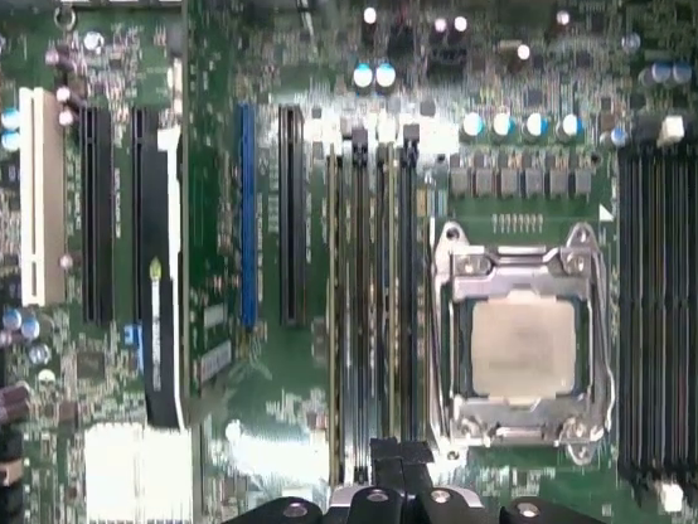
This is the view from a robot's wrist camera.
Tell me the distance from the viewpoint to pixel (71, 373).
Approximately 21.4 centimeters
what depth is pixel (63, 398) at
Approximately 21.4 centimeters
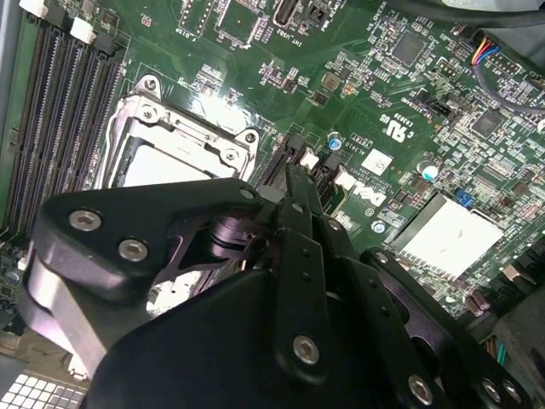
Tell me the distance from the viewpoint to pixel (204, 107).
Approximately 17.1 centimeters
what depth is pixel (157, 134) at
Approximately 17.2 centimeters
